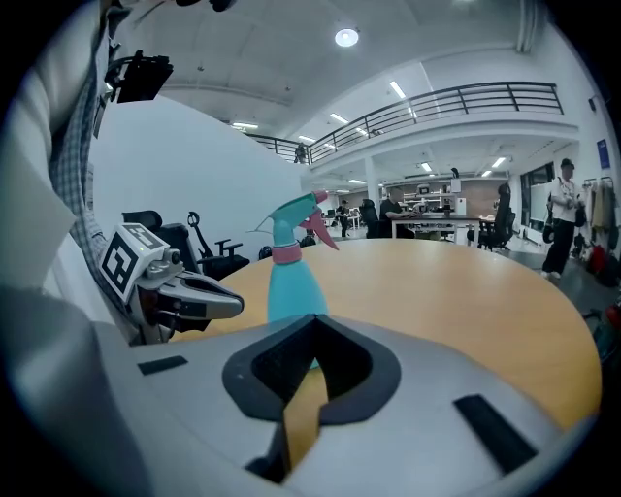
Find the distance between the spot at pixel <202, 186> and the camera.
Answer:
1.80 m
Depth comparison between the bottle located at <292, 292> and the spot at pixel <218, 123>: which is farther?
Answer:
the spot at pixel <218, 123>
Camera distance of the spot at pixel <292, 221>?
Answer:
0.15 m
Taking depth into account, what's the distance between the bottle located at <292, 292> and the spot at pixel <239, 229>?
Answer:
2.48 m
